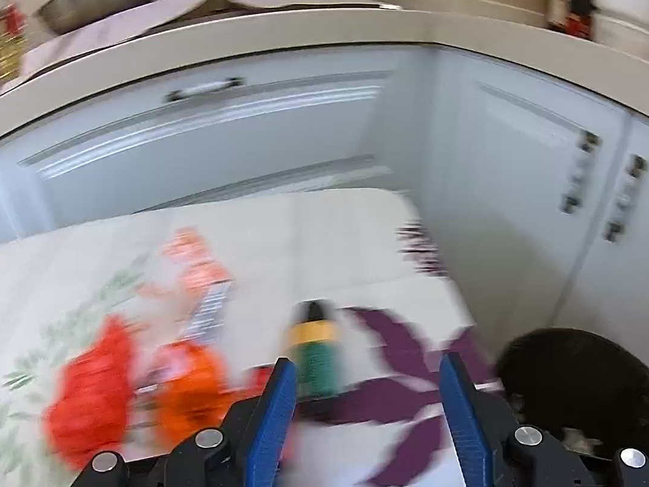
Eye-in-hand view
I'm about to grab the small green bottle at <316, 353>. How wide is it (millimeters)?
26 mm
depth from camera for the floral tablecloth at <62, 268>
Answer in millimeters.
268 mm
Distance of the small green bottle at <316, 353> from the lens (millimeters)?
186 mm
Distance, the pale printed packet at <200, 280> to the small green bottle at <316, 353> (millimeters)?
95 mm
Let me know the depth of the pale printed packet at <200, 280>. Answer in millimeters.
221 mm
